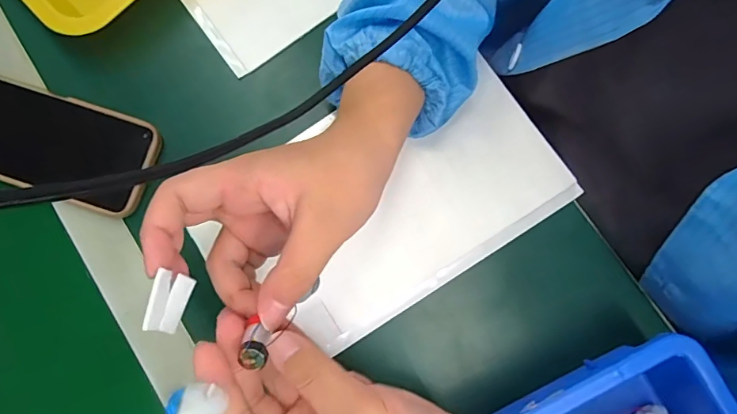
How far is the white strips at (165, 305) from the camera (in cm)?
24.1
